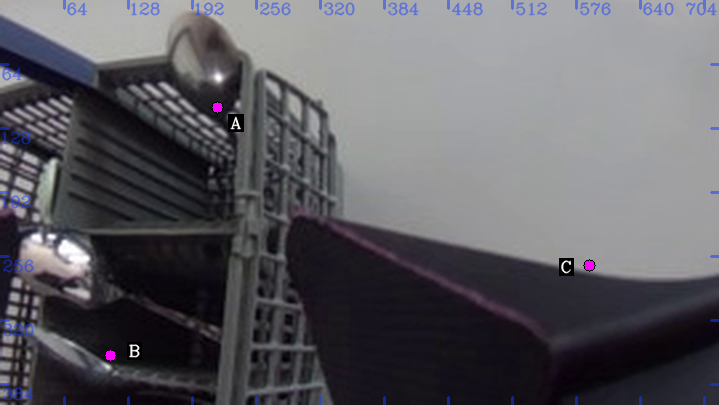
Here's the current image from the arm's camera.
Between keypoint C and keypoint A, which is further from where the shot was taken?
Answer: keypoint C
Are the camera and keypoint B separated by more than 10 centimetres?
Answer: yes
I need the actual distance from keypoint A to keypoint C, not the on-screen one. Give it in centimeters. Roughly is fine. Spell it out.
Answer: eighteen centimetres
